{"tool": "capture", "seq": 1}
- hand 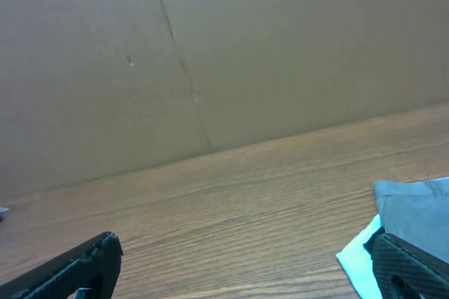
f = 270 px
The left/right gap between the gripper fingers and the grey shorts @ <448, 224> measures 0.227 meters to the right.
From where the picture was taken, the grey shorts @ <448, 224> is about 0.301 meters away.
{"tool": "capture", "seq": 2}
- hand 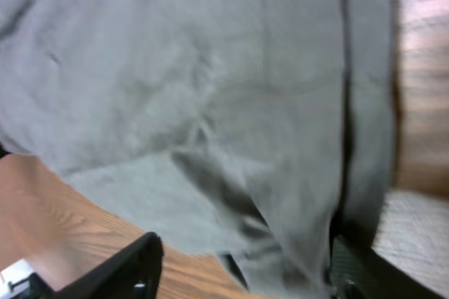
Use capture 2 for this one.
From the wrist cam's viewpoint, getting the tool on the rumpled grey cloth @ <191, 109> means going up.
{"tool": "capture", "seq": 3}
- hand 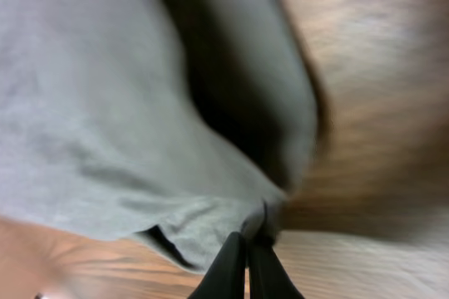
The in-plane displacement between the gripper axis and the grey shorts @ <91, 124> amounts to 0.073 meters to the left and 0.029 meters up.
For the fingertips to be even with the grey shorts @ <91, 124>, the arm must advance 0.047 meters.
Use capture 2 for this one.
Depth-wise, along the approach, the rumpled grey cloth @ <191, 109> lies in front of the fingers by 0.090 meters.
